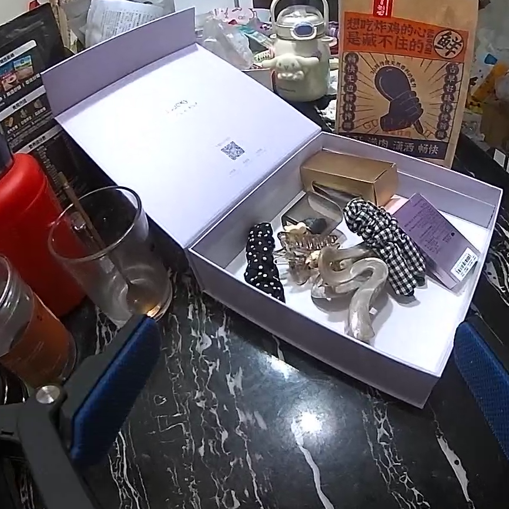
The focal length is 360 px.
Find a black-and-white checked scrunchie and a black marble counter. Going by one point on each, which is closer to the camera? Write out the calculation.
Black-and-white checked scrunchie: pixel (382, 233), depth: about 29.9 cm
Black marble counter: pixel (283, 462), depth: about 21.2 cm
Depths: 21.2 < 29.9
Closer to the camera: black marble counter
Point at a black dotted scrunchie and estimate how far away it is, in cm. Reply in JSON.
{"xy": [262, 257], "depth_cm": 32.4}
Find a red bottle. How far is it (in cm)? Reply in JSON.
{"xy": [18, 221], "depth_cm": 23.1}
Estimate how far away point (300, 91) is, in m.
0.576
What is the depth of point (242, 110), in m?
0.395
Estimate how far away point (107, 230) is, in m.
0.296
